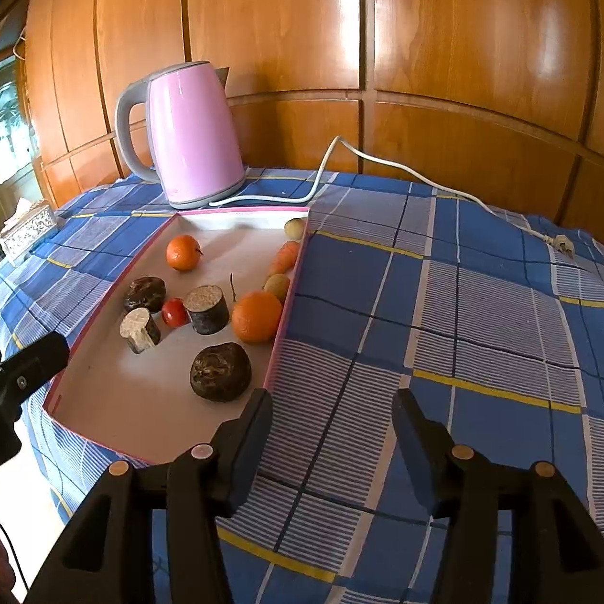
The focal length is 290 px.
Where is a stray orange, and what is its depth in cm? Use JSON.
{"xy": [256, 313], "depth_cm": 20.3}
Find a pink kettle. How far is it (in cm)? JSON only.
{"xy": [190, 130], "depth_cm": 33.2}
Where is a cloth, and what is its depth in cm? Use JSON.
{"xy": [577, 363], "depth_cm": 20.9}
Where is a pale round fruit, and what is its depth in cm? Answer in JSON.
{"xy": [294, 227], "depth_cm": 31.6}
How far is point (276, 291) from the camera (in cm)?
23.8
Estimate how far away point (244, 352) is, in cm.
19.4
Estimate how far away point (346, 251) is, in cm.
31.9
